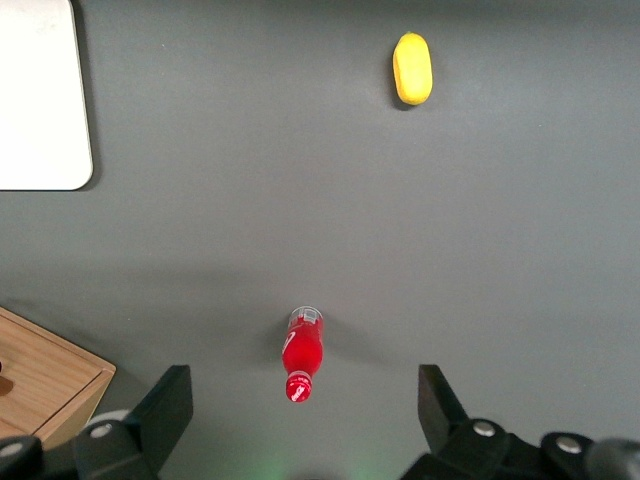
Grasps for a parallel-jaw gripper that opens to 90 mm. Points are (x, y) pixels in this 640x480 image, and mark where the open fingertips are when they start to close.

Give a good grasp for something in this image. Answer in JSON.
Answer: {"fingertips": [[385, 75], [434, 67]]}

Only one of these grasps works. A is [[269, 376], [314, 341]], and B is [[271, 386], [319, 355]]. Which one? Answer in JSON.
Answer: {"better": "B", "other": "slips"}

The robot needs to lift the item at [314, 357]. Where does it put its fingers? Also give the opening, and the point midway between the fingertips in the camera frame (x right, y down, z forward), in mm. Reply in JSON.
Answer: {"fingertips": [[278, 369], [321, 370]], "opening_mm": 50, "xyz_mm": [-28, 148, 441]}

